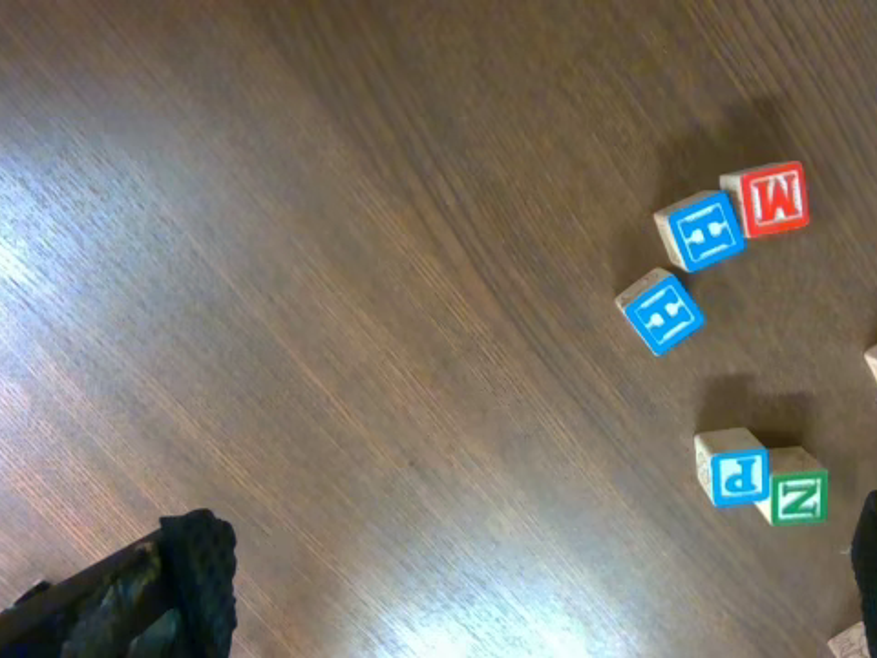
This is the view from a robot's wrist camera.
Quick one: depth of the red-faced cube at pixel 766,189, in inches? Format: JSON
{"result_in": 10.9}
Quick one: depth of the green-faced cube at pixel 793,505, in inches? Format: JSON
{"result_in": 12.4}
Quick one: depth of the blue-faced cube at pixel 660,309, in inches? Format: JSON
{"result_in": 11.4}
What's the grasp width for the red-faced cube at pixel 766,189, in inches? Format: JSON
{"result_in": 1.3}
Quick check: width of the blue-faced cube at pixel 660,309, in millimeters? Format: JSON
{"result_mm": 30}
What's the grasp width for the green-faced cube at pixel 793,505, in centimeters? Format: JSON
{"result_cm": 3.1}
